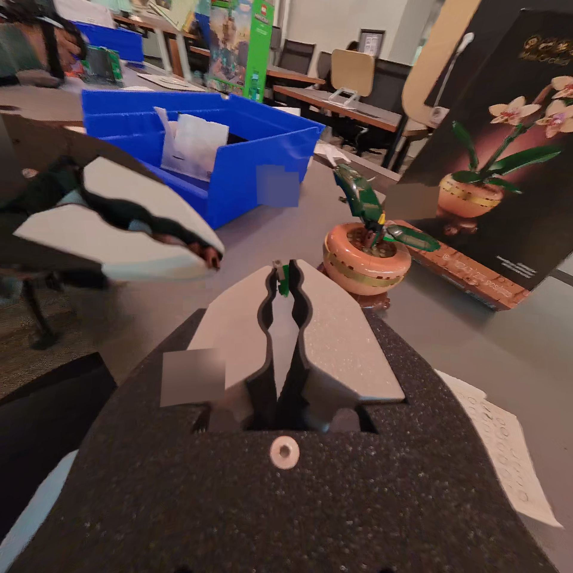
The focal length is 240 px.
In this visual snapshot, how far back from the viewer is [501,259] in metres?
0.259

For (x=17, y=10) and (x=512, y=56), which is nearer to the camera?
(x=512, y=56)

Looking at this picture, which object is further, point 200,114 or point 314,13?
point 314,13

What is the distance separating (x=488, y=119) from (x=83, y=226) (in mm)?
394

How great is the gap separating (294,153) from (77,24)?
1.279 m

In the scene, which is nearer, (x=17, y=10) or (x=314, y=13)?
(x=17, y=10)

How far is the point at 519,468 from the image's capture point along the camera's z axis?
0.166m

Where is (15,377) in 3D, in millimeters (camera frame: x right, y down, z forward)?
(-850, 285, 755)

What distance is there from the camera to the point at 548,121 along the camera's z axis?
242 mm

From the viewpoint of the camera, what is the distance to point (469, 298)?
31.4 centimetres

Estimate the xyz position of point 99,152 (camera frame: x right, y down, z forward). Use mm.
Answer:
(-115, -82, 147)

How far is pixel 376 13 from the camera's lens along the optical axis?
12.014 feet

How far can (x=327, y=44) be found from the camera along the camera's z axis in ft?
13.842

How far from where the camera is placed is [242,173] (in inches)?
11.44

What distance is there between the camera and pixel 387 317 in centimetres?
26.0

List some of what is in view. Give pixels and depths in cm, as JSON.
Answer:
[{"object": "beige wall", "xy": [325, 18], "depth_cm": 407.9}]

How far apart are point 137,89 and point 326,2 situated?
18.023ft

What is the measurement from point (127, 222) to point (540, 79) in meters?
0.410
